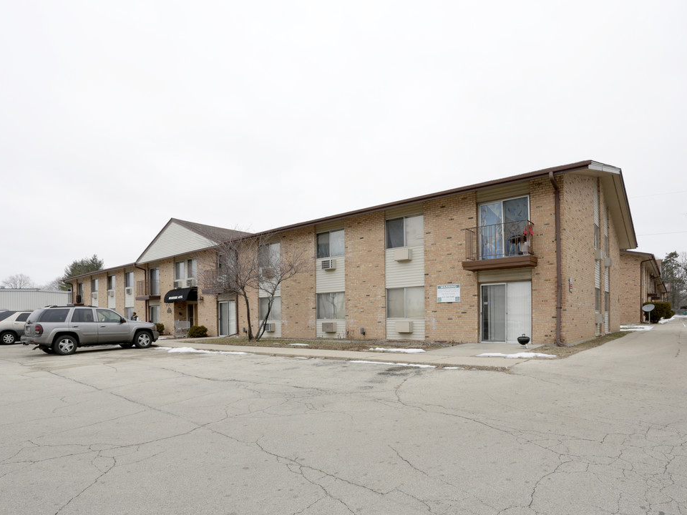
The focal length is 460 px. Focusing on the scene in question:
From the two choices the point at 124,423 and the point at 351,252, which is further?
the point at 351,252

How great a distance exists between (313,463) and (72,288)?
4832 centimetres

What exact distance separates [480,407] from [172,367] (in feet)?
27.3

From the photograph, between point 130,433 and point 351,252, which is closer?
point 130,433

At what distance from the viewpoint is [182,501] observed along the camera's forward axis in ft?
11.6

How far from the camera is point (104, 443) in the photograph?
512 centimetres

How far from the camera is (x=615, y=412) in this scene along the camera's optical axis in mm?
5754

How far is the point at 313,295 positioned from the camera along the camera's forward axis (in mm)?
20636

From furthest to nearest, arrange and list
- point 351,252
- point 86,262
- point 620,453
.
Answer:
point 86,262
point 351,252
point 620,453

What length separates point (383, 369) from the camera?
9983mm

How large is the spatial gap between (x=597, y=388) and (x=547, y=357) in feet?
11.1

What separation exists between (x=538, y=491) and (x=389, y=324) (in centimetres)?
1409

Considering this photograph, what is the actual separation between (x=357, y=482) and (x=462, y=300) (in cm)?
1216

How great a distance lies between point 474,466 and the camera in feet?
13.3

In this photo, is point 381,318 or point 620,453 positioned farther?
point 381,318

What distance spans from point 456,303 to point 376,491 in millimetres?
12402

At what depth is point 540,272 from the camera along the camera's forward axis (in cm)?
1370

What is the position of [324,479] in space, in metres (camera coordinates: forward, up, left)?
(3.88, -1.87, 0.16)

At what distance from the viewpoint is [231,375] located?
32.6 ft

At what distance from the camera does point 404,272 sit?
56.4 ft

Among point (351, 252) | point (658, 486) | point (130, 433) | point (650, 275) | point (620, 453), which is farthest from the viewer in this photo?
point (650, 275)

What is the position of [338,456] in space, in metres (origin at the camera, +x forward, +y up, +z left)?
(4.44, -1.92, 0.04)

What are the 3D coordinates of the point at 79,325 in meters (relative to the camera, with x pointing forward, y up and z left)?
(16.25, -2.34, 9.12)
